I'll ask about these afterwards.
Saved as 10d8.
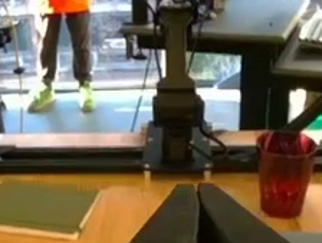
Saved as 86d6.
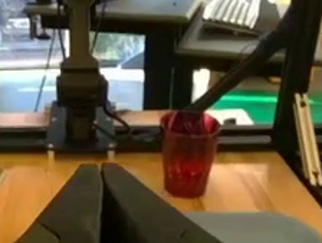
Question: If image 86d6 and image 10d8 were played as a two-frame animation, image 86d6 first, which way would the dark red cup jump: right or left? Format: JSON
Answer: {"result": "right"}

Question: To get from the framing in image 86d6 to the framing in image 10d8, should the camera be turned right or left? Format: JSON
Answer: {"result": "left"}

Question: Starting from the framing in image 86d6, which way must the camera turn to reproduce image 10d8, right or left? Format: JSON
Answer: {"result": "left"}

